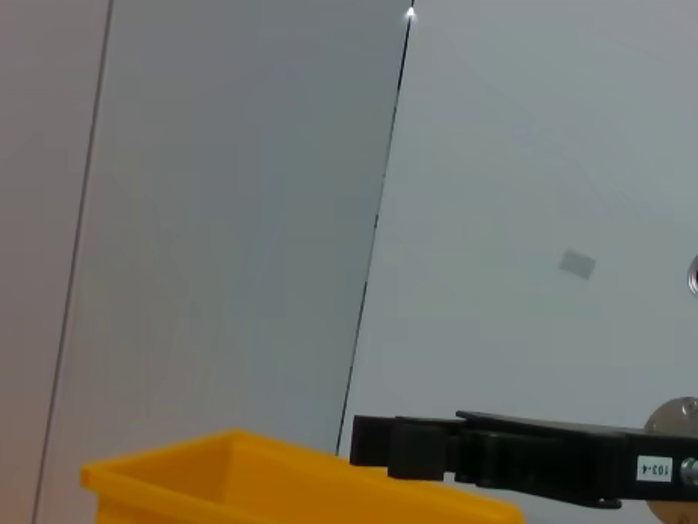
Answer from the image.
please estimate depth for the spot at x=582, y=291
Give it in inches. 34.5 inches
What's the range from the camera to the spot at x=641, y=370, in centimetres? 86.3 centimetres
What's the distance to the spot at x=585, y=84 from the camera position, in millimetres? 878 millimetres
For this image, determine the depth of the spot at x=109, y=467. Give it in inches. 17.6 inches
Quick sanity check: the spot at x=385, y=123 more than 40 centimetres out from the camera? yes
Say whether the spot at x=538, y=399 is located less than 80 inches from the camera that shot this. yes
